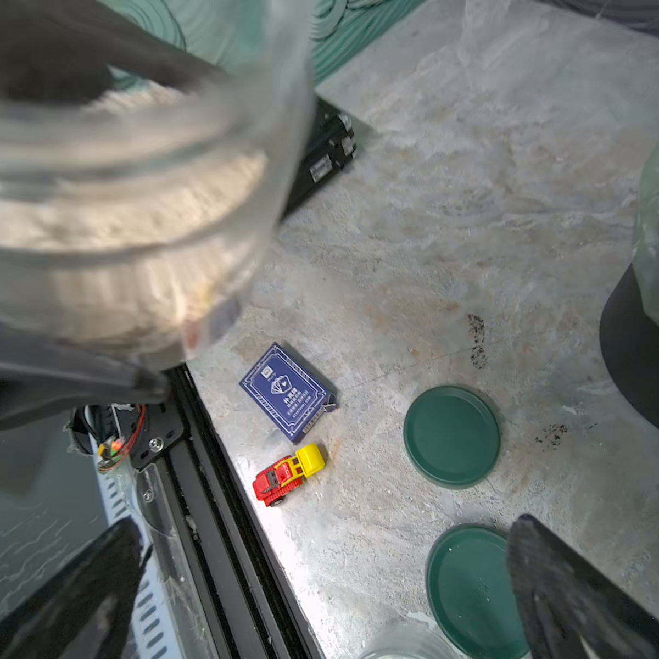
how far till the fingertips are even with the dark green round lid at (x=451, y=433)
I need it in centimeters.
Answer:
Around 19.5 centimeters
Which direction and how far sideways to align the fingertips with the dark green round lid at (x=451, y=433)? I need it in centimeters.
Answer:
11.9 centimeters right
